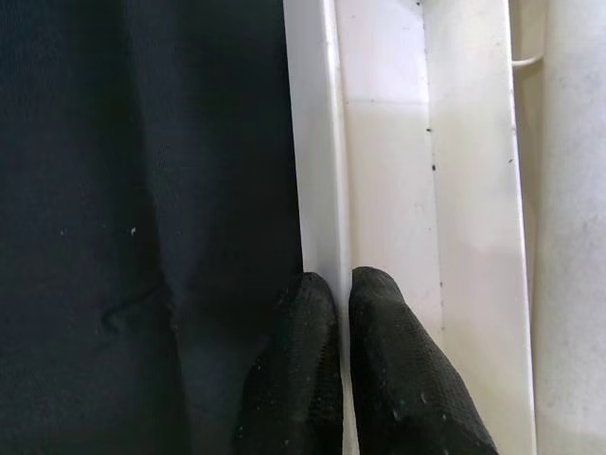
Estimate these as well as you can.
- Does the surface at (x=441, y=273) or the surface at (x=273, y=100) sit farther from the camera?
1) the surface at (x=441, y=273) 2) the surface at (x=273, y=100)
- 1)
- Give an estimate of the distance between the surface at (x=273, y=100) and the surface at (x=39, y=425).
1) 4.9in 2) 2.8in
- 1)
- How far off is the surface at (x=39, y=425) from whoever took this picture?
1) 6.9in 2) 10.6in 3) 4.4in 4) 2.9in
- 3)
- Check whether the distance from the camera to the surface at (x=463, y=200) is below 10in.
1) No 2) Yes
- 2)
